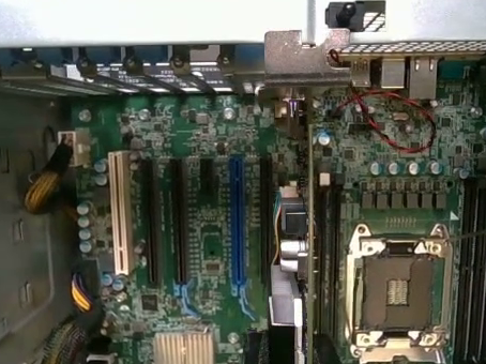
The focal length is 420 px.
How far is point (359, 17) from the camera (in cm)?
13.8
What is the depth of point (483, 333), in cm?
30.7
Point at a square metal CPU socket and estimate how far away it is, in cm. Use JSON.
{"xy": [395, 293], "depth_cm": 30.5}
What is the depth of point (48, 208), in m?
0.251
